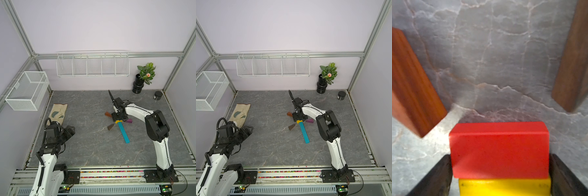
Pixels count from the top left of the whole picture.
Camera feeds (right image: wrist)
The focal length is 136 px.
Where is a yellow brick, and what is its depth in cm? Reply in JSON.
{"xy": [505, 195], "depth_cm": 8.4}
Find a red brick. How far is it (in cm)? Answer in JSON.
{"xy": [498, 148], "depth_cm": 8.0}
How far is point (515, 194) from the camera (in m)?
0.08
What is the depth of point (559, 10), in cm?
7.8
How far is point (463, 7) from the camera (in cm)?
8.0
